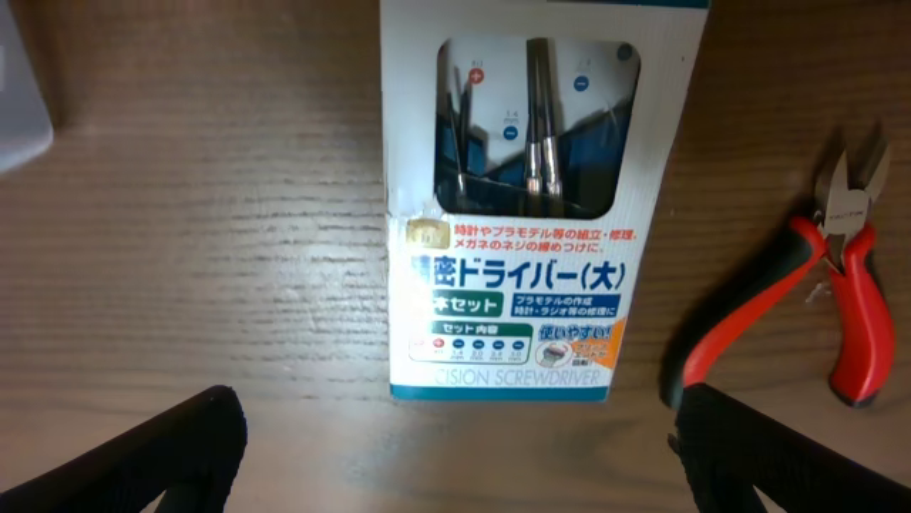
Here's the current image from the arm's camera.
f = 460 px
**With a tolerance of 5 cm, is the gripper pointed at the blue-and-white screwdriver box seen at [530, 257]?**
yes

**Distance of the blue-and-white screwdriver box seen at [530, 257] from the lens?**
approx. 13.2 cm

